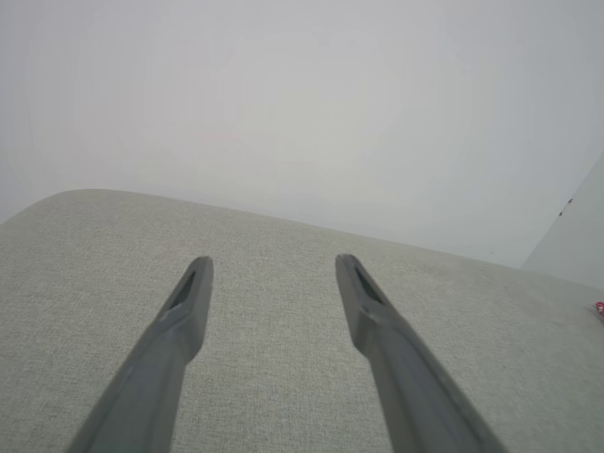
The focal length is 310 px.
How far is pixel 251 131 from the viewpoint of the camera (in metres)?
0.61

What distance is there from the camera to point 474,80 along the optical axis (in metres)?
0.61

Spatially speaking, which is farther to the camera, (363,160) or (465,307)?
(363,160)

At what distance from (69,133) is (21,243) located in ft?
1.20

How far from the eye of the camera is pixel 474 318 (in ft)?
1.20

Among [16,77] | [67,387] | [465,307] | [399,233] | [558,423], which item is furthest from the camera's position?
[399,233]

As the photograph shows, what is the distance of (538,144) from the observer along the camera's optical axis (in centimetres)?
68.8

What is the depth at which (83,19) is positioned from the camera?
1.565ft

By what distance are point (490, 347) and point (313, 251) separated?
219 mm

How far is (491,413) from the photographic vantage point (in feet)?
0.88

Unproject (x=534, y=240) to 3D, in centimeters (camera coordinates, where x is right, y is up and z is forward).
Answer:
(58.5, -3.6, 81.9)

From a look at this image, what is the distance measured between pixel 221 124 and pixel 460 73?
466 millimetres

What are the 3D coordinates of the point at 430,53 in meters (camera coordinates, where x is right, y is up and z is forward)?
(0.234, 0.318, 0.573)

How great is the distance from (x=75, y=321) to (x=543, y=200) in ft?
3.05

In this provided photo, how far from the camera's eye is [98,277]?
0.29 metres

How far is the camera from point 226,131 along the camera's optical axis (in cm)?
60.4

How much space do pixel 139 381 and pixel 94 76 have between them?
655 millimetres

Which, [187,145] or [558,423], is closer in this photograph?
[558,423]

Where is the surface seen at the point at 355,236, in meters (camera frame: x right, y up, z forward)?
(0.082, -0.015, 0.489)

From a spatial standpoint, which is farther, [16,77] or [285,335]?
[16,77]

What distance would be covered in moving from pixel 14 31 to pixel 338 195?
2.236ft

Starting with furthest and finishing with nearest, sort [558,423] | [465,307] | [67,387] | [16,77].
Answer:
[16,77] > [465,307] > [558,423] > [67,387]

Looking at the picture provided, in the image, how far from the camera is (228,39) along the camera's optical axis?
521 millimetres
